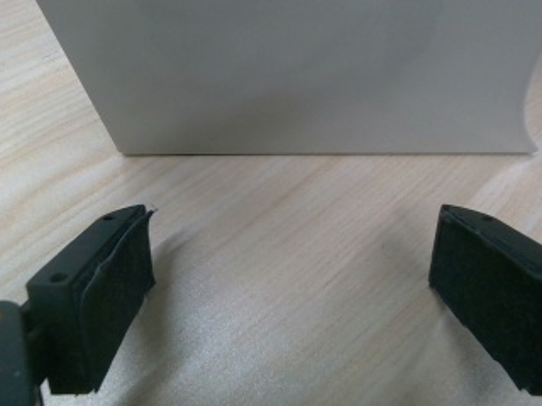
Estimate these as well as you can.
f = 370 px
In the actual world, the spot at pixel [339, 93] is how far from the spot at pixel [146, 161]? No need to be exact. 70 millimeters.
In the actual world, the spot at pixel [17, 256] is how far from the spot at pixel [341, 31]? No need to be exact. 115 millimeters.
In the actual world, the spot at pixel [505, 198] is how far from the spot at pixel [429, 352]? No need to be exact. 61 millimeters.
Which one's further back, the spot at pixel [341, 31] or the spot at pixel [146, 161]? The spot at pixel [146, 161].
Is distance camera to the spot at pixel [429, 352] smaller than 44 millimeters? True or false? False.
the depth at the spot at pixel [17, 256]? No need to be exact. 110 millimeters.
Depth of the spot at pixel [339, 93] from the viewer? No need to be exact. 109 millimeters.
